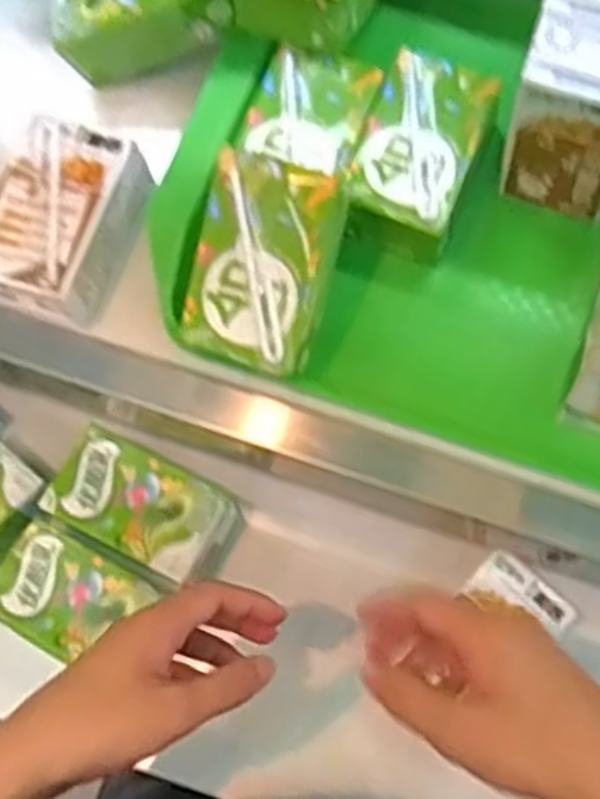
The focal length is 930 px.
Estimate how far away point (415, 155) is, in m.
0.528
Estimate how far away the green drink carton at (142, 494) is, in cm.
60.8
